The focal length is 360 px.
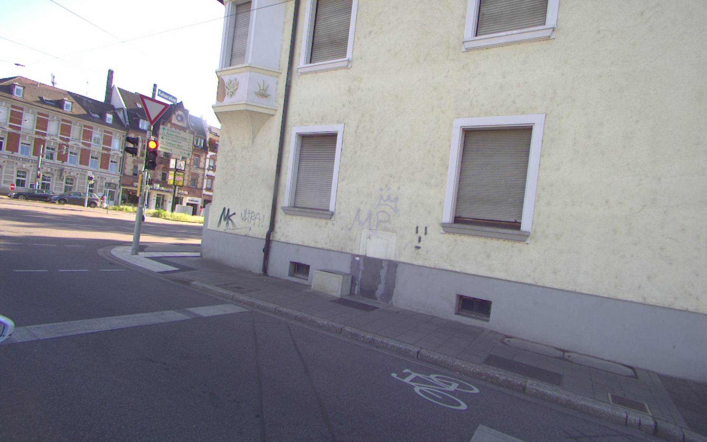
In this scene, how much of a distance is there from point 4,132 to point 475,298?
58506 millimetres

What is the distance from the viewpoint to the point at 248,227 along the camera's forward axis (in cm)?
955

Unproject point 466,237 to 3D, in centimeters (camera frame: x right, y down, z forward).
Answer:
(202, 11, 661)

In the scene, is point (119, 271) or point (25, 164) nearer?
point (119, 271)

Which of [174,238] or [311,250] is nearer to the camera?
[311,250]

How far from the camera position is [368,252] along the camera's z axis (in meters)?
7.65

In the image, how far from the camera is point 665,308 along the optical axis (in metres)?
5.11

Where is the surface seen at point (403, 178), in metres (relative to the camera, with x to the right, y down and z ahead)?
(0.97, -1.02, 7.32)

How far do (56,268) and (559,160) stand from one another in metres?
9.56

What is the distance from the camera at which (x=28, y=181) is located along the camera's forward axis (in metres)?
45.5

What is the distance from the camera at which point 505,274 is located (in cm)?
625

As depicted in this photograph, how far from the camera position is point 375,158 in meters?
7.66

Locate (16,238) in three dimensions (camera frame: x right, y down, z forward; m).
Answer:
(-9.67, 0.20, 10.38)

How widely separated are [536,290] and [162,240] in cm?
1505

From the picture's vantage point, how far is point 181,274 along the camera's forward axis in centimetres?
828

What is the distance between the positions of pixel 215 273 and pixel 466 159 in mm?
6110

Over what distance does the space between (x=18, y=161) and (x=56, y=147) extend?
4.39 m

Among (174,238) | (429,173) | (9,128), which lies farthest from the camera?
(9,128)

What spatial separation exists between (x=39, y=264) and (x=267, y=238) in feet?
14.9

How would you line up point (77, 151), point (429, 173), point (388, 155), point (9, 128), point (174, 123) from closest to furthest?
point (429, 173) < point (388, 155) < point (9, 128) < point (77, 151) < point (174, 123)

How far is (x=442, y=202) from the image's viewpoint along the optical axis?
689 centimetres

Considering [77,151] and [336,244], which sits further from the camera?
[77,151]

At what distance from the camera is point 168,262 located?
9466 mm
